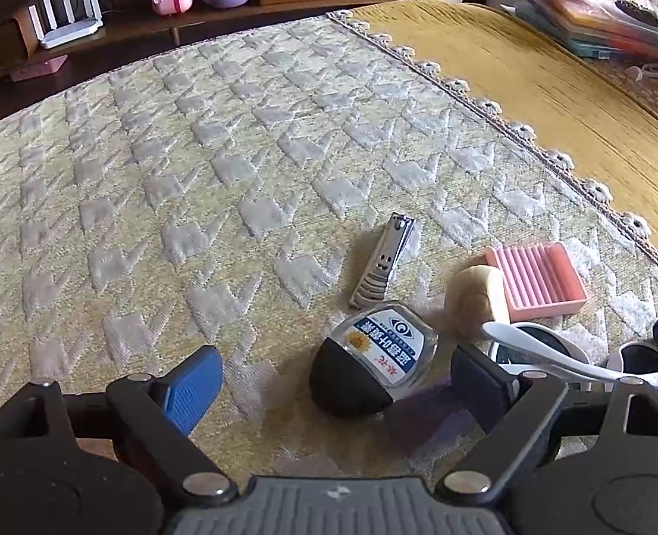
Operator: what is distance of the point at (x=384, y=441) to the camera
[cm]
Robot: Roughly 16.0 cm
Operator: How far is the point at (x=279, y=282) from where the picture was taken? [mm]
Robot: Roughly 206 mm
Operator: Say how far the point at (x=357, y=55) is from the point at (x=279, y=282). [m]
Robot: Roughly 0.241 m
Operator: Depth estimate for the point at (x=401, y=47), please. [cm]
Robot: Roughly 36.3 cm
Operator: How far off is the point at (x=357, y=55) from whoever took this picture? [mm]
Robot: Roughly 350 mm
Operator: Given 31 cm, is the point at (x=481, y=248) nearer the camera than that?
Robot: Yep
